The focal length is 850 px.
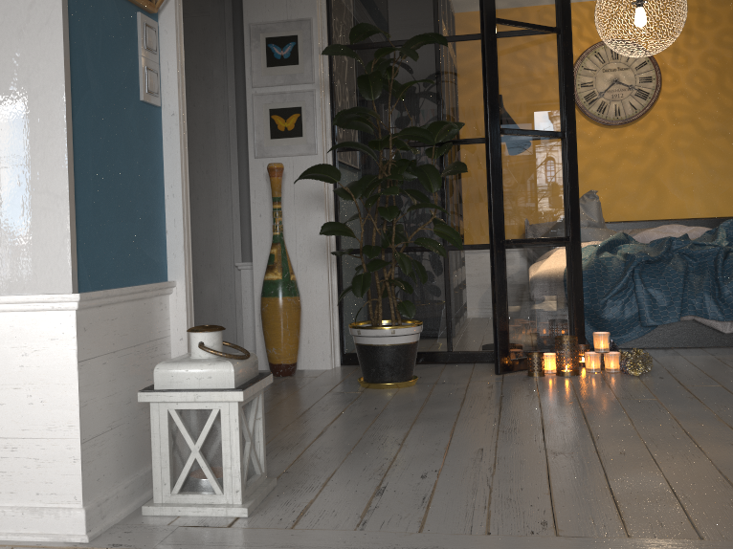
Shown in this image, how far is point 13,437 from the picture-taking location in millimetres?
2088

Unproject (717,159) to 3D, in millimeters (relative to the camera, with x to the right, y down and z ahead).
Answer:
(2857, -941, 6900)

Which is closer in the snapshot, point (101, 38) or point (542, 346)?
point (101, 38)

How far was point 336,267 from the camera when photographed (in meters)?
4.74

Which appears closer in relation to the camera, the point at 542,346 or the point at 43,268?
the point at 43,268

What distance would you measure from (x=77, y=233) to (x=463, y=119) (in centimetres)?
294

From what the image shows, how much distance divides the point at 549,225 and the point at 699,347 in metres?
1.31

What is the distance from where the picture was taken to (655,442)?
280 cm

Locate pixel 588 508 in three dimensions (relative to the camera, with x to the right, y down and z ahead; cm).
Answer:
(56, 59, 217)

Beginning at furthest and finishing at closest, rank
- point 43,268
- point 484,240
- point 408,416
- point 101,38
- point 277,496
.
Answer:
1. point 484,240
2. point 408,416
3. point 277,496
4. point 101,38
5. point 43,268

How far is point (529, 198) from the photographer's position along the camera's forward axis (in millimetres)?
4317

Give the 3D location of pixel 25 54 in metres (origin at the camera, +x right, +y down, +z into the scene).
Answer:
(-0.82, -0.53, 2.01)

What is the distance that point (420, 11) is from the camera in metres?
4.63

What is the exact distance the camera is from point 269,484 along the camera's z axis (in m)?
2.39

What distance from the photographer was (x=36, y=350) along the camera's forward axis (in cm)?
207

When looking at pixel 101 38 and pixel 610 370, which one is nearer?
pixel 101 38

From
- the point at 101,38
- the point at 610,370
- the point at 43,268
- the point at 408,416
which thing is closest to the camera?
the point at 43,268

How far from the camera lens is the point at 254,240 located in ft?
15.4

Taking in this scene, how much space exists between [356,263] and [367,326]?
87 cm

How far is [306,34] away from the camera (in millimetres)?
4581

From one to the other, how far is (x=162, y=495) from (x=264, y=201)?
8.61ft

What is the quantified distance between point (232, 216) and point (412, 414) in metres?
2.17

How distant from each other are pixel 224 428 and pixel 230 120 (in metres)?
3.11
